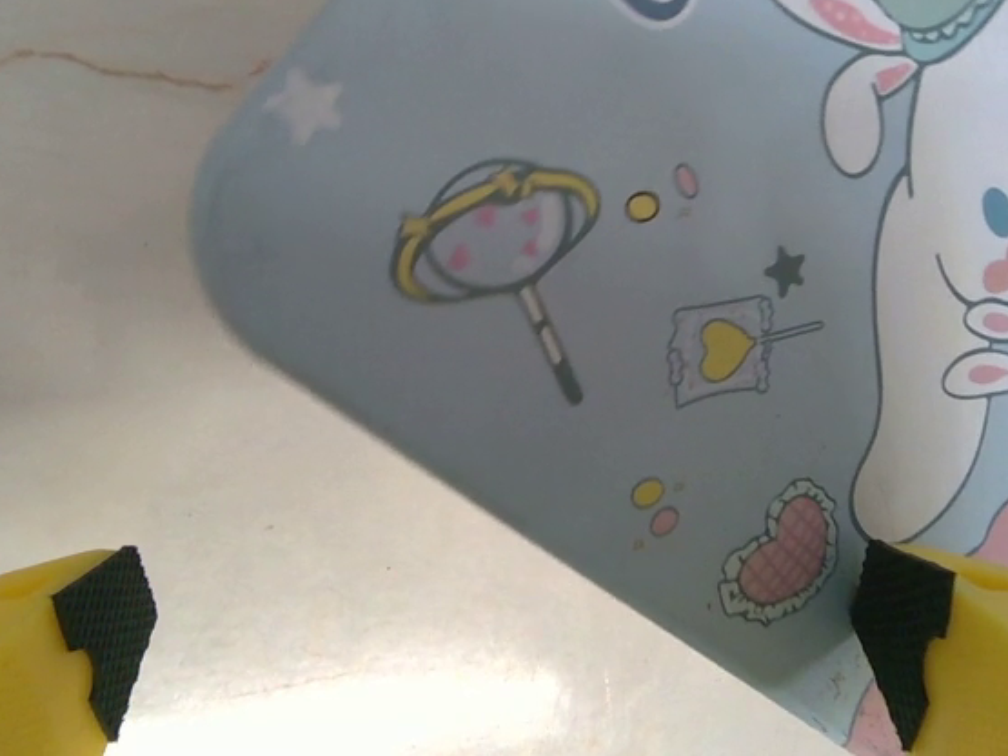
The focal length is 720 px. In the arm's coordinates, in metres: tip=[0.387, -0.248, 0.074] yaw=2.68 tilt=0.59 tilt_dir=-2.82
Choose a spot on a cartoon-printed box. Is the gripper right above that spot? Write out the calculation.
Cartoon-printed box: pixel (504, 340)
Spot straight below the gripper: (384, 485)
Error right in the image ≈ 0.000 m
Error up in the image ≈ 0.032 m
Image right, in the arm's axes = (cos(yaw), sin(yaw)) = (cos(2.68), sin(2.68)) = (-0.895, 0.445)
Image up, in the arm's axes = (-sin(yaw), cos(yaw)) = (-0.445, -0.895)
Move = error right · image right + error up · image up = 0.000 · (-0.895, 0.445) + 0.032 · (-0.445, -0.895) = (-0.014, -0.029) m
Goal = tip + move = (0.387, -0.248) + (-0.014, -0.029) = (0.373, -0.277) m
Distance to move = √((-0.014)² + (-0.029)²) = 0.032 m
Lined up (within 0.02 m)? 0.032 ≥ 0.02, so no
